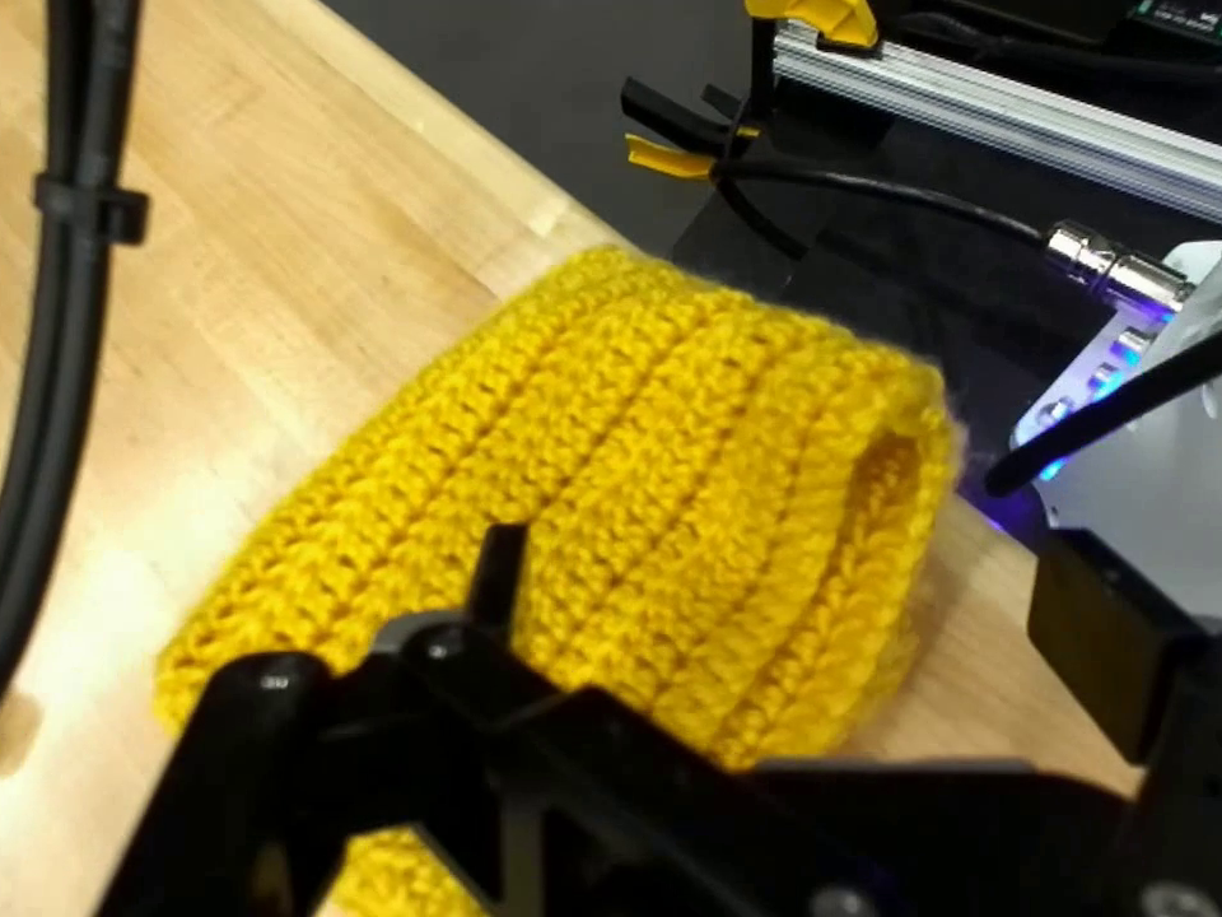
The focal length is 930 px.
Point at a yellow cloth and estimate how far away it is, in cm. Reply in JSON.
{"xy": [717, 443], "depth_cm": 21.6}
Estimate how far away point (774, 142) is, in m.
0.570
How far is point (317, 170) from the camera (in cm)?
34.3
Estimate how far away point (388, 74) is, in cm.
36.0
